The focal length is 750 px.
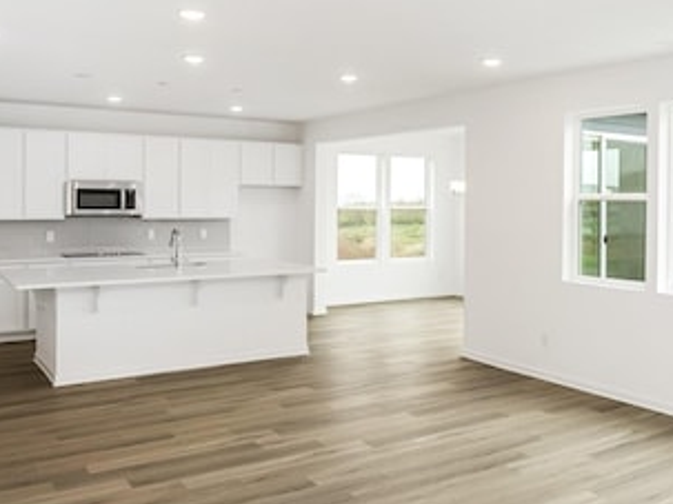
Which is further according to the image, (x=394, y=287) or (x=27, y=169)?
(x=394, y=287)

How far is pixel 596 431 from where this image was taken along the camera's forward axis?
4724 mm

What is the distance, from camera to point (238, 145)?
9338 millimetres

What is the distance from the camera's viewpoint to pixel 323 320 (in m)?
9.33

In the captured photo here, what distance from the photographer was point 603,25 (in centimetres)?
415

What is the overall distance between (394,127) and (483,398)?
338 centimetres

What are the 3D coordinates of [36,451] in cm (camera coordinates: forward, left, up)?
(474, 170, -114)

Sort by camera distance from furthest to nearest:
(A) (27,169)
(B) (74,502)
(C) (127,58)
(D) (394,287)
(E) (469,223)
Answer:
(D) (394,287)
(A) (27,169)
(E) (469,223)
(C) (127,58)
(B) (74,502)

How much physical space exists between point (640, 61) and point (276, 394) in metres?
3.67

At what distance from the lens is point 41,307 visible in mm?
7052

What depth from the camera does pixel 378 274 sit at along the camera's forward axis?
10.7m

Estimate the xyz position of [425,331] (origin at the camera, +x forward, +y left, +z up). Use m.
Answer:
(8.44, -1.02, -0.88)

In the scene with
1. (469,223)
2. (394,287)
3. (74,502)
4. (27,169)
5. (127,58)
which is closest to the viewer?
(74,502)

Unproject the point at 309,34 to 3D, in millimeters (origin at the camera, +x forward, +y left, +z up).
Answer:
(4690, 155, 1366)

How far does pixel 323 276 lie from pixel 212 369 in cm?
333

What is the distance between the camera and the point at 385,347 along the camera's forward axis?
764 cm

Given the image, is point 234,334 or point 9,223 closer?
point 234,334

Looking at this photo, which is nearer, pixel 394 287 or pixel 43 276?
pixel 43 276

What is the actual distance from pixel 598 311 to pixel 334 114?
4.51 metres

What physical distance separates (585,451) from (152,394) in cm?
328

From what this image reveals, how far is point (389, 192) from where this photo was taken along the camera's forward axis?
10.8 m

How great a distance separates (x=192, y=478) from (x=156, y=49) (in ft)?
9.55

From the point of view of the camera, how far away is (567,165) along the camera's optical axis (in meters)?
5.81
